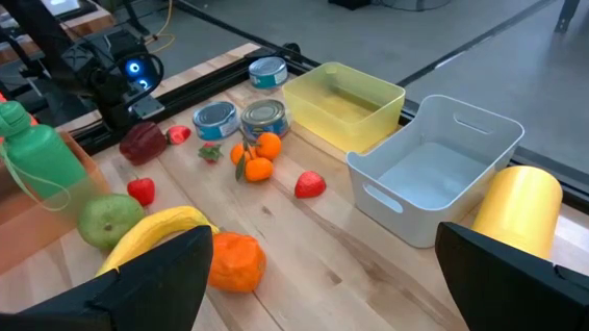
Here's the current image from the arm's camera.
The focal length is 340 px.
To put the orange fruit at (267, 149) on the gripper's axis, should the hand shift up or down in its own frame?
down
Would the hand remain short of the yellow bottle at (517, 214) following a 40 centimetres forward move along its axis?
no
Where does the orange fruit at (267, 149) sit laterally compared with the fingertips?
6.3 centimetres left
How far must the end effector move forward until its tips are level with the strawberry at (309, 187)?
about 35.5 centimetres
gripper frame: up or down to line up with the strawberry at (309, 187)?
down
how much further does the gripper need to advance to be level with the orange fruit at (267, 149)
about 42.5 centimetres
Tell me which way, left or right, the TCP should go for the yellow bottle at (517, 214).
right
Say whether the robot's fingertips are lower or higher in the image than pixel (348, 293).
higher
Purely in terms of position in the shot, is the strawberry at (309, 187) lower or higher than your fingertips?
higher
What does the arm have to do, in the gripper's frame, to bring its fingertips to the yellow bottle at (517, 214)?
20.4 centimetres right, 9.0 centimetres down and 20.7 centimetres forward
